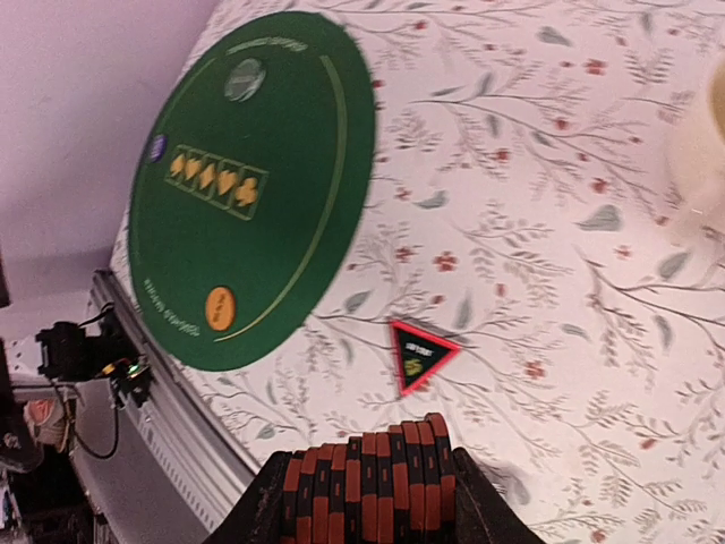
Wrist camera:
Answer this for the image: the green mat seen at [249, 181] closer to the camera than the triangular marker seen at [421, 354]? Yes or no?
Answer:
No.
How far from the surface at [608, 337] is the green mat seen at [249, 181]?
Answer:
Measured in 3D, the distance from the green mat seen at [249, 181] to the surface at [608, 337] is 37.7 cm.
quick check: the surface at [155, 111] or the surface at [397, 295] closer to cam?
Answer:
For the surface at [155, 111] versus the surface at [397, 295], closer to the camera is the surface at [397, 295].
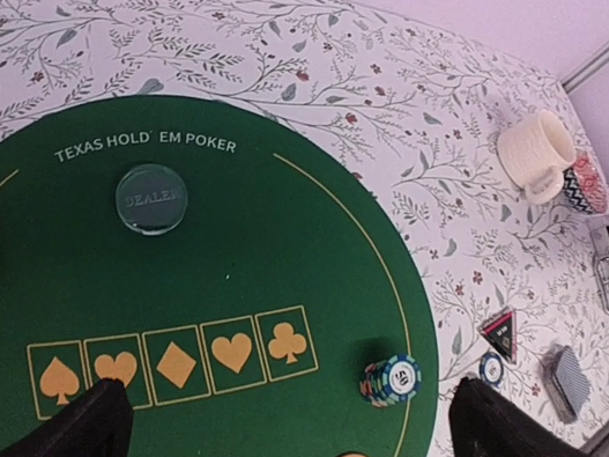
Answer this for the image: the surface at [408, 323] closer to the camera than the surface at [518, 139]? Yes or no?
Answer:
Yes.
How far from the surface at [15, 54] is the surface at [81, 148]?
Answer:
Measured in 3D, the distance from the surface at [81, 148] to the surface at [15, 54] is 14.6 cm.
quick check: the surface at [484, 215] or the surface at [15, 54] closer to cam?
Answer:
For the surface at [484, 215] versus the surface at [15, 54], closer to the camera is the surface at [15, 54].
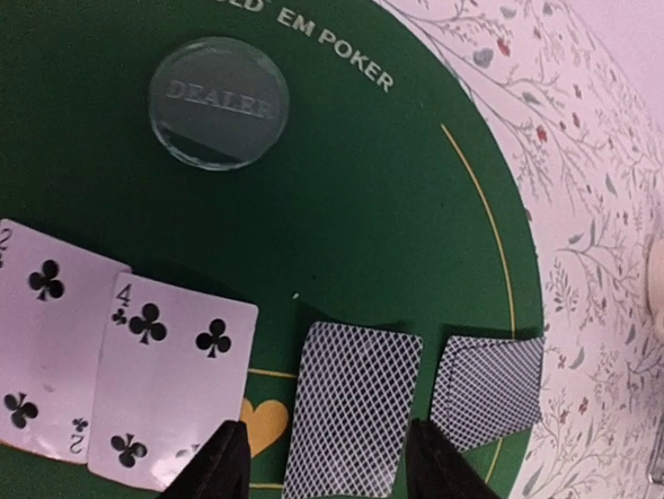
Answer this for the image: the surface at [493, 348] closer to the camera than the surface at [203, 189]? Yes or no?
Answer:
No.
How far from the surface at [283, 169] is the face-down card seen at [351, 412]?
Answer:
Measured in 3D, the distance from the face-down card seen at [351, 412] to the surface at [283, 169] is 11.2 cm.
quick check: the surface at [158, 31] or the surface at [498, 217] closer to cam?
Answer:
For the surface at [158, 31] versus the surface at [498, 217], closer to the camera is the surface at [158, 31].
